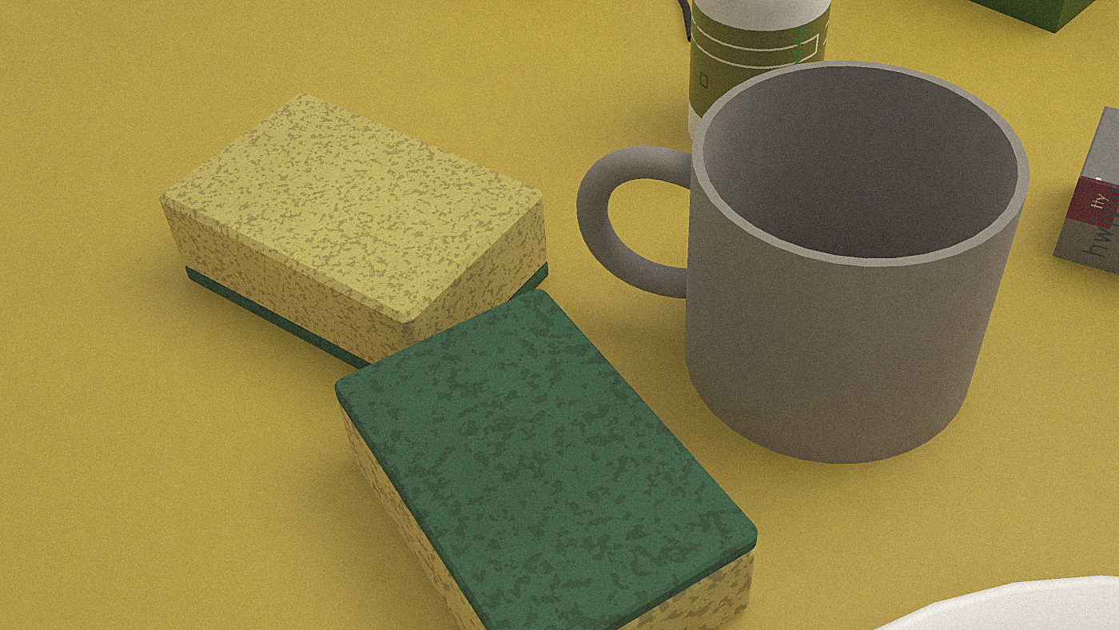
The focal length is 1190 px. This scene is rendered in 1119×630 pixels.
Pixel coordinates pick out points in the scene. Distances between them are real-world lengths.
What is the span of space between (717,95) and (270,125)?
0.161 m

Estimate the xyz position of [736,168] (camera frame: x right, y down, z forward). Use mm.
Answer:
(55, -46, 372)

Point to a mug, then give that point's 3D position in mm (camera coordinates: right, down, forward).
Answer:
(838, 191), at (92, -41, 392)

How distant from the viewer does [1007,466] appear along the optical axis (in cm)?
35.1

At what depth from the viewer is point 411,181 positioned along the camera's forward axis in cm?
39.6

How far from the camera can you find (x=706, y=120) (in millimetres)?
342

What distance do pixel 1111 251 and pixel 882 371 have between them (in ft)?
0.415

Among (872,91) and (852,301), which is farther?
(872,91)

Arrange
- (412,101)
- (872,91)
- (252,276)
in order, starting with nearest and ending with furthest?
(872,91) → (252,276) → (412,101)

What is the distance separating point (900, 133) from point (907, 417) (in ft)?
0.292

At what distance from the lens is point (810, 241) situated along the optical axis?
408mm

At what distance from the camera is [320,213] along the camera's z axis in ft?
1.269

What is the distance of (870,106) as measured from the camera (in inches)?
14.41

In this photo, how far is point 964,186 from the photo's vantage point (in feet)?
1.178

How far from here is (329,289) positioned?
0.366 m

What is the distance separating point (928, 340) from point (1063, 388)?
0.256 feet

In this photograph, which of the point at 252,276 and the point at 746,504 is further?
the point at 252,276

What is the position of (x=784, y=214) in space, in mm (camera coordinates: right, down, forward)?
(75, -34, 398)
